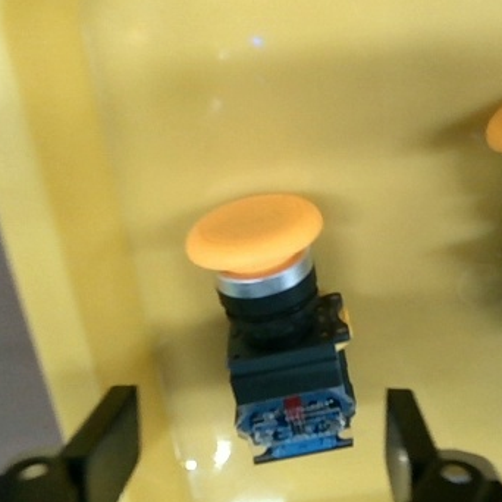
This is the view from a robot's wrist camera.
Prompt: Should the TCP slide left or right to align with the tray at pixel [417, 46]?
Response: Right

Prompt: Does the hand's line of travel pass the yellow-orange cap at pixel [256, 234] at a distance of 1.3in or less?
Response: No

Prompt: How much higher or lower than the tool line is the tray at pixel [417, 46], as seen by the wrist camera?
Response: Up 4.2in

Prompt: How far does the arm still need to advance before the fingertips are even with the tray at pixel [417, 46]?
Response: 0.6in

